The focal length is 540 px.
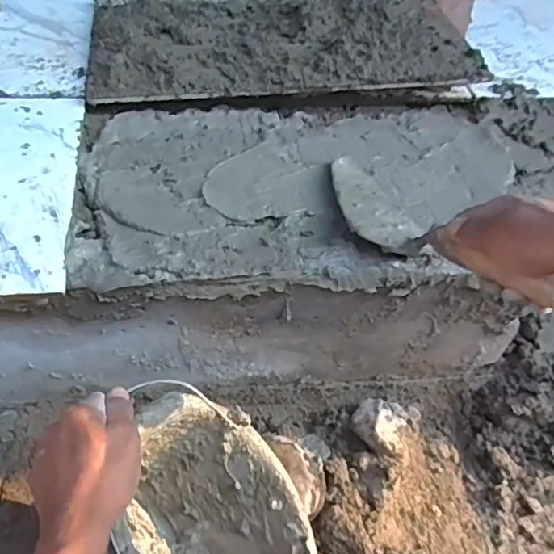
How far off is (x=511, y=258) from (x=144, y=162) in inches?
15.36

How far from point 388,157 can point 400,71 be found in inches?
4.72

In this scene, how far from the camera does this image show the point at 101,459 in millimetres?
346

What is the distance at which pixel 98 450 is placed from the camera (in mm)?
349

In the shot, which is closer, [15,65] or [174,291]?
[174,291]

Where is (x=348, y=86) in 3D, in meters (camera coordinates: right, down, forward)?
(0.086, -0.232, 0.679)

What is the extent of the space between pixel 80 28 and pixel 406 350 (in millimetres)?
618

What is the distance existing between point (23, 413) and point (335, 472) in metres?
0.373

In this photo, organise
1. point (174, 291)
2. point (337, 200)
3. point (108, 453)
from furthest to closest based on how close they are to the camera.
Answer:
1. point (337, 200)
2. point (174, 291)
3. point (108, 453)

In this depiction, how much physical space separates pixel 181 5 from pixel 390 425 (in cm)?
63.9

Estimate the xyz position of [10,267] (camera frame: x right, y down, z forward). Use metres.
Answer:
(-0.240, -0.008, 0.475)

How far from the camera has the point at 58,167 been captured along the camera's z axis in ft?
1.856

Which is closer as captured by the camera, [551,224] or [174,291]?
[551,224]

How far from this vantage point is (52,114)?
62.4 centimetres

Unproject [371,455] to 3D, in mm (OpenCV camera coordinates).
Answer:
(112, 213, 651)

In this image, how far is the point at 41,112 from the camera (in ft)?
2.048

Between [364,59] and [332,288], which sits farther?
[364,59]

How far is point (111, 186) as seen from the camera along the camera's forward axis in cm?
57.0

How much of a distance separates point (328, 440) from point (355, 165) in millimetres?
329

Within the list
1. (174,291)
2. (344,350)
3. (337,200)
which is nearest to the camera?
(174,291)

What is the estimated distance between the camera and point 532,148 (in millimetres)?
735

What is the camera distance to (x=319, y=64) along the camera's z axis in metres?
0.679

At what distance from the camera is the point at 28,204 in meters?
0.527
